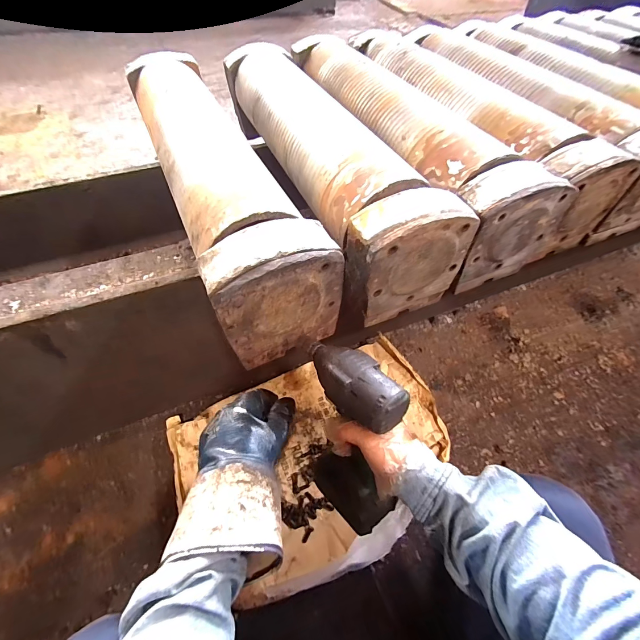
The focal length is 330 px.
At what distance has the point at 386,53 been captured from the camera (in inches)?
31.58

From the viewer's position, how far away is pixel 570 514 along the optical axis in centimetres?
33.7

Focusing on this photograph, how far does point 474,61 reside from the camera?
798 mm

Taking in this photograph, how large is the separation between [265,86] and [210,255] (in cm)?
53.1

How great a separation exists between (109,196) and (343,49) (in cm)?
62.4

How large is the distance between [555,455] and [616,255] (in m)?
0.974

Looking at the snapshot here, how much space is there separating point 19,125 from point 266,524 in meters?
2.585

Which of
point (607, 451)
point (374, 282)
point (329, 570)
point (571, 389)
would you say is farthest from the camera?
point (571, 389)

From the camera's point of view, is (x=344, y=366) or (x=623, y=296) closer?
(x=344, y=366)

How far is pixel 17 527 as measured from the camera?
0.692 m

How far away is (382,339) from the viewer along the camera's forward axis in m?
0.825

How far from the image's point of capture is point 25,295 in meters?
0.521

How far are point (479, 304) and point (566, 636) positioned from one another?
3.129ft

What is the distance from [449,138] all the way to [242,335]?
0.435m

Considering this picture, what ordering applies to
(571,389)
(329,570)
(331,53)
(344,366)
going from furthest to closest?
(571,389) > (331,53) > (329,570) > (344,366)

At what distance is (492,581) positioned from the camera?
11.54 inches

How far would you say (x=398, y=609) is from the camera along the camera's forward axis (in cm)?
64.0

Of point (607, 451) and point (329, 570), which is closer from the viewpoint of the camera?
point (329, 570)

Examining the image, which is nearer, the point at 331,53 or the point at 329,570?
the point at 329,570

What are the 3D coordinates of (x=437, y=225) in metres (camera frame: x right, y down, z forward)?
(0.143, -0.115, 0.400)

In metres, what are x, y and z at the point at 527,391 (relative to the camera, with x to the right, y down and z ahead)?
(0.572, 0.198, 0.912)

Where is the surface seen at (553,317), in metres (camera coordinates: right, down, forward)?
(0.766, -0.008, 1.084)

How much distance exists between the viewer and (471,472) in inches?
31.00
